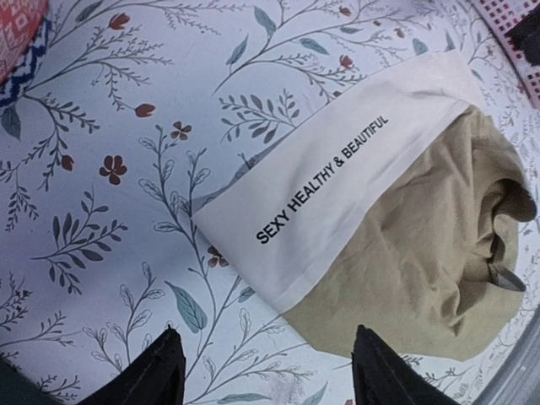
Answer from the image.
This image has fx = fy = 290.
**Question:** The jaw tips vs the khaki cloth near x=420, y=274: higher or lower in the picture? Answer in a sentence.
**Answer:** In the picture, the jaw tips appear lower than the khaki cloth near x=420, y=274.

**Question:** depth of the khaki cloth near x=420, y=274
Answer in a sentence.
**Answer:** The camera is separated from the khaki cloth by 169 mm.

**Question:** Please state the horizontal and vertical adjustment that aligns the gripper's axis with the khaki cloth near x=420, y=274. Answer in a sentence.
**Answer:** The in-plane displacement from the gripper axis to the khaki cloth near x=420, y=274 amounts to 101 mm right and 32 mm down.

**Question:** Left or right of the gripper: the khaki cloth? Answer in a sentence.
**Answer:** Horizontally, the khaki cloth is offset from the gripper to the right.

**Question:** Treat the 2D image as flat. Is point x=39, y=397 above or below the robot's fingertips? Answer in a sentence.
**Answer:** In the 2D image, point x=39, y=397 is below the robot's fingertips.

